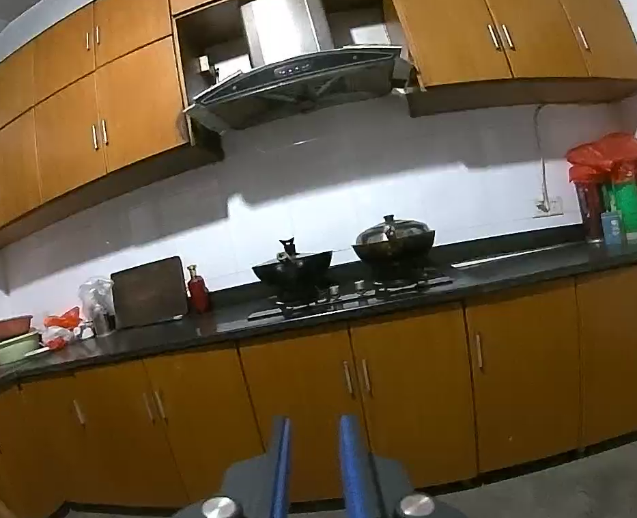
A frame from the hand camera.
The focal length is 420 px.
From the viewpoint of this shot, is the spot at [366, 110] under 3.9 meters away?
yes
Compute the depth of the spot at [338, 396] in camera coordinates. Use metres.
1.34 meters
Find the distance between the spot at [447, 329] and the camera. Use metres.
1.29 meters
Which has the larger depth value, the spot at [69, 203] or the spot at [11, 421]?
the spot at [69, 203]
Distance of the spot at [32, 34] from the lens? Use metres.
1.69 meters
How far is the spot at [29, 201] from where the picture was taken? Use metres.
1.68 meters
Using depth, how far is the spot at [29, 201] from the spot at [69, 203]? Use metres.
0.22 meters
